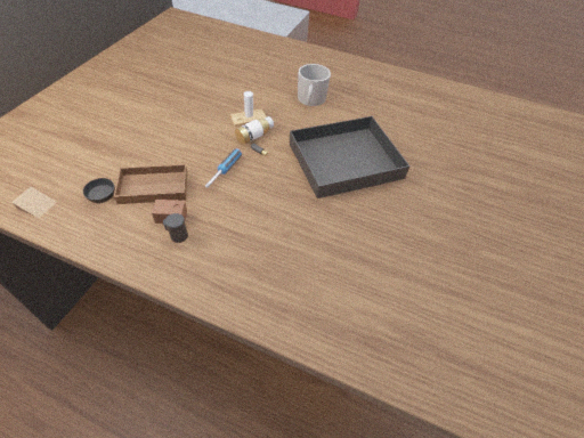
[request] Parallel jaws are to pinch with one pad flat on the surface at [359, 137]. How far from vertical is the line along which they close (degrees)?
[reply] About 1°
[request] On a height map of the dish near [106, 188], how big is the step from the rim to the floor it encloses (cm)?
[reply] About 1.7cm
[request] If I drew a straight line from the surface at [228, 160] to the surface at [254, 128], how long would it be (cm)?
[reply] About 12.3cm
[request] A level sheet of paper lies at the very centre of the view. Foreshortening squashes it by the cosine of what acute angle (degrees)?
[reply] About 39°
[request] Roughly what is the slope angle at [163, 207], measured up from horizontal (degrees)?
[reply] About 0°
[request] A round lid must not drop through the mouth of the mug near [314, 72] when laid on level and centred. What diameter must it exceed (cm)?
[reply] About 8.4cm
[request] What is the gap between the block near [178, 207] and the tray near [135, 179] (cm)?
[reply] About 2.4cm
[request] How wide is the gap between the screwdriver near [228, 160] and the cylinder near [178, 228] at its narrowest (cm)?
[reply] About 11.8cm
